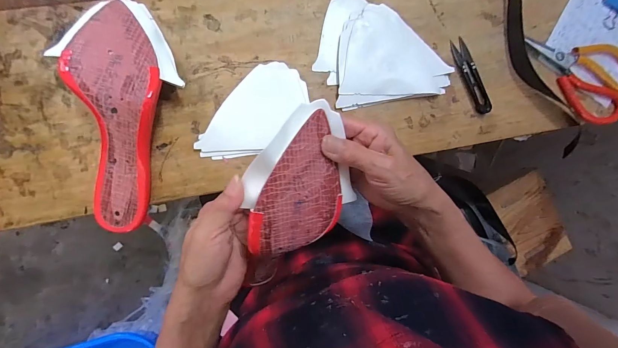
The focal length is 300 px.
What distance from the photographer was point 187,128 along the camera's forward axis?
354mm

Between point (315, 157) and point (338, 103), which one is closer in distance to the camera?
point (315, 157)

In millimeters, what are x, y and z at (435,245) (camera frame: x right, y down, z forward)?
(133, 75, 310)

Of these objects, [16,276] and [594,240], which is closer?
[594,240]

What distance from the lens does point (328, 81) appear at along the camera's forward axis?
0.37 metres

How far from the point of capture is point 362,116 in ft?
1.24

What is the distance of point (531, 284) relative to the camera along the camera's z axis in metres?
0.93

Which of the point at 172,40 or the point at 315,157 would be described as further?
the point at 172,40

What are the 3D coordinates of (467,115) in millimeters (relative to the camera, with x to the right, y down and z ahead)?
(214, -79, 400)

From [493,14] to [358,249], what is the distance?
14.75 inches

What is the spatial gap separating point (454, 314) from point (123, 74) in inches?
14.11

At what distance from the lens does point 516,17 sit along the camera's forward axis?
399 mm

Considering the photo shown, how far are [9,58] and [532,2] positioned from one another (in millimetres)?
665

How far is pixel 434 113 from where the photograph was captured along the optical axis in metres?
0.39

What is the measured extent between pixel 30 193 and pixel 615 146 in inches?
46.50

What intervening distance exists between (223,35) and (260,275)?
11.54 inches

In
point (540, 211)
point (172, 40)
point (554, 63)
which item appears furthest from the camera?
point (540, 211)

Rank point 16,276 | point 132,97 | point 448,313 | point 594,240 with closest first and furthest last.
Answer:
1. point 448,313
2. point 132,97
3. point 594,240
4. point 16,276

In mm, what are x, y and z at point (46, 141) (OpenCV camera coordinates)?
(-295, -37, 334)

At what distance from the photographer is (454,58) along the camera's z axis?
0.40 metres

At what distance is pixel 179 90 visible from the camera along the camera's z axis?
0.35 metres

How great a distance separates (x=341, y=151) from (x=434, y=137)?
18.9cm

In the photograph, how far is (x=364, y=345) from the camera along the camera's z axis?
7.56 inches
